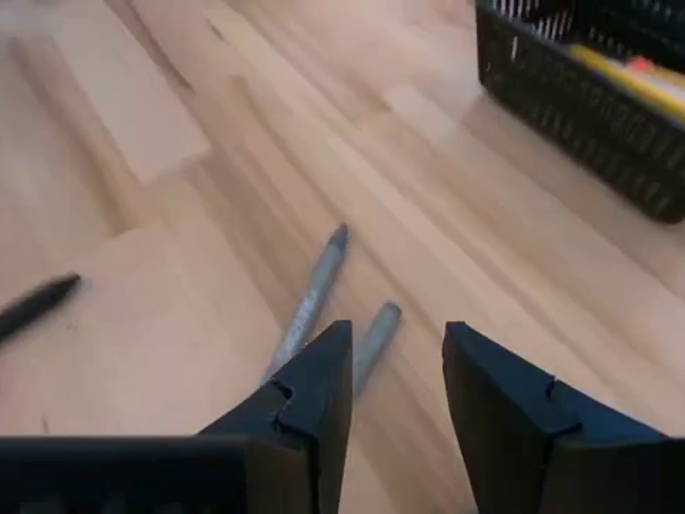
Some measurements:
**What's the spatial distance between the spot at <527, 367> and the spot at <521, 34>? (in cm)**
roughly 18.5 cm

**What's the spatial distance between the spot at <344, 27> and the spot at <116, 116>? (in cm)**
roughly 15.5 cm

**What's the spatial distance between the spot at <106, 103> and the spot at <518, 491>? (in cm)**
roughly 29.2 cm

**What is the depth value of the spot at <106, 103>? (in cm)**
I'd say 27.5 cm.

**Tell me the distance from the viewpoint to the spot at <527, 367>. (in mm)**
79 mm, roughly.

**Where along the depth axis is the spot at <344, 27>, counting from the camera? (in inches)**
12.2 in.

